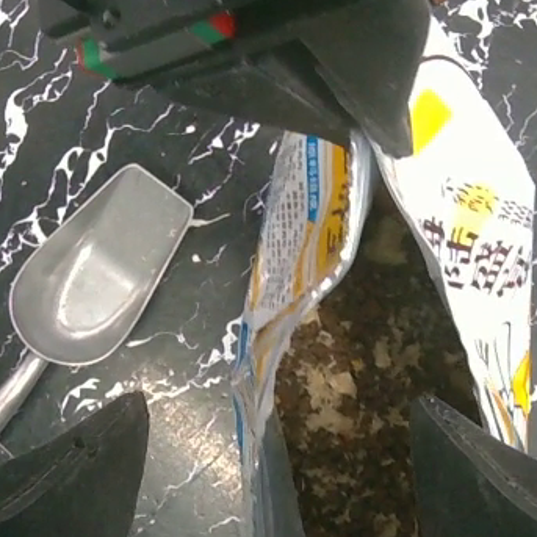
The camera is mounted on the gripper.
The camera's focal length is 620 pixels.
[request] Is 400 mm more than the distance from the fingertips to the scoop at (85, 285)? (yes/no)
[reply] yes
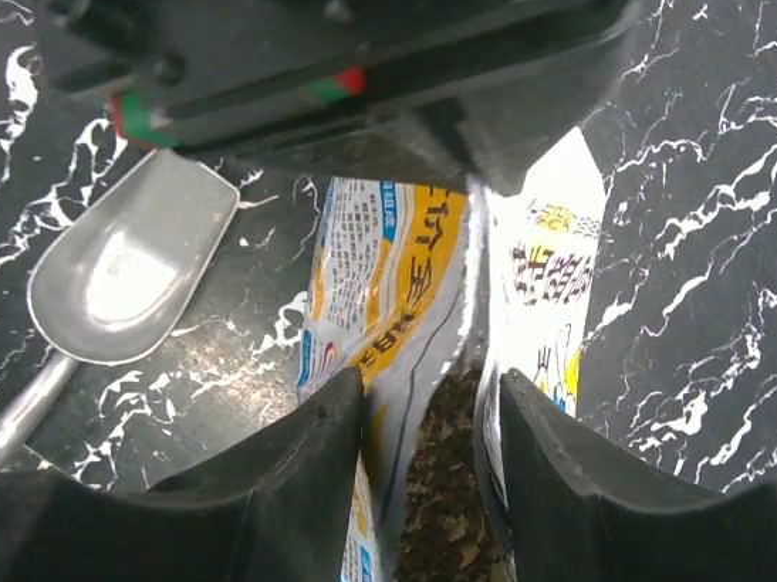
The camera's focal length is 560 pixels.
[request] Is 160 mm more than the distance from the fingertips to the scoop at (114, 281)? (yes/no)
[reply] no
